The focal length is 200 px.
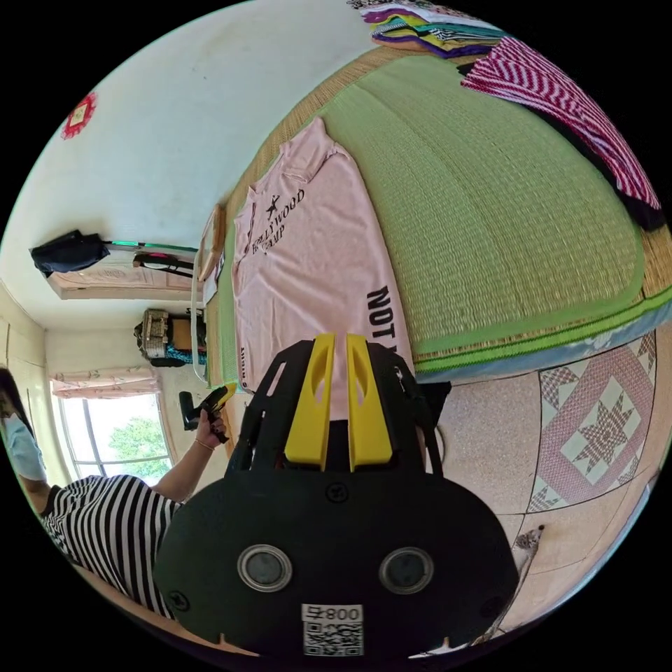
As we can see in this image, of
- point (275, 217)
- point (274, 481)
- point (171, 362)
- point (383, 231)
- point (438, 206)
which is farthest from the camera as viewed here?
point (171, 362)

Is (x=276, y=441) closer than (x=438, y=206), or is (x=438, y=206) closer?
(x=276, y=441)

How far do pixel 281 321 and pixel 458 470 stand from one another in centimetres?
71.0

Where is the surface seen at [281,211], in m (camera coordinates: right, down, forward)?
(-0.126, -0.281, 0.365)

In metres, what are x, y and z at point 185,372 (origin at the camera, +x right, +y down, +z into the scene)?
(-1.943, 0.417, 2.027)

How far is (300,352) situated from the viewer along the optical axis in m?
0.100

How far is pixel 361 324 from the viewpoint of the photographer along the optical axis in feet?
0.699

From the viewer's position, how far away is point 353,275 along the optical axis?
0.739ft

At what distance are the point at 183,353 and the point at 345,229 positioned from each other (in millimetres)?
2274

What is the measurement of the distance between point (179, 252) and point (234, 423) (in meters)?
1.953

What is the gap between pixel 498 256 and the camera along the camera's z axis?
0.117m

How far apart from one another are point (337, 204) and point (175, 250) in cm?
123.1

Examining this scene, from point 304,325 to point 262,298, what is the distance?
174mm

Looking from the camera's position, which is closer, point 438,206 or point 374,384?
point 374,384

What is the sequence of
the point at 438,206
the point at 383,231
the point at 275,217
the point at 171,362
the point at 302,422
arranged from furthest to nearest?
the point at 171,362, the point at 275,217, the point at 383,231, the point at 438,206, the point at 302,422

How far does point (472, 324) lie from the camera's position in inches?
5.38

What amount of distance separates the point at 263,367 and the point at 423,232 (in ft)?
1.189

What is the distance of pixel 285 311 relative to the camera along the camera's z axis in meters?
0.329

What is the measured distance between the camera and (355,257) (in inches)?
8.80

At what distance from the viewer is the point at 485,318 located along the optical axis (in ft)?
0.424

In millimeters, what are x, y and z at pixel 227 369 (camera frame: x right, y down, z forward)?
(-376, 101, 594)

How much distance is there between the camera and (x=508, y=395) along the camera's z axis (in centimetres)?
41.7

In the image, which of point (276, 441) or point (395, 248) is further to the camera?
point (395, 248)
